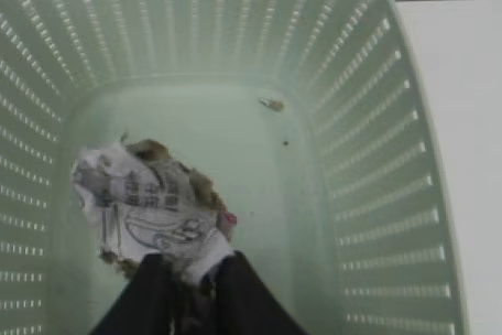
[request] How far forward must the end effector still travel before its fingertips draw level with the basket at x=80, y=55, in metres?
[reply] 0.139 m
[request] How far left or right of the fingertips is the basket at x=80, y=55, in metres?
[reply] 0.046 m left
